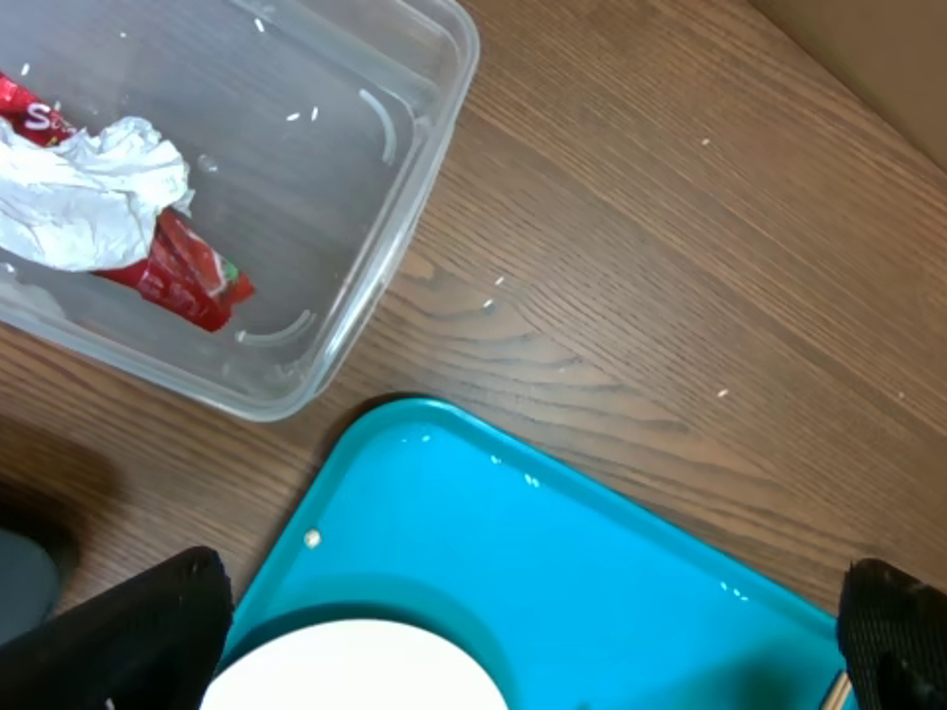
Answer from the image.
Suppose the photo fades out column by column, beginning on the right. Is the red wrapper seen at (x=186, y=277) gone before the middle of the picture? Format: JSON
Answer:
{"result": "no"}
Which side of centre, left or right, is the only one the white tissue seen at (x=68, y=200) is absent from? Format: JSON
Answer:
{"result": "right"}
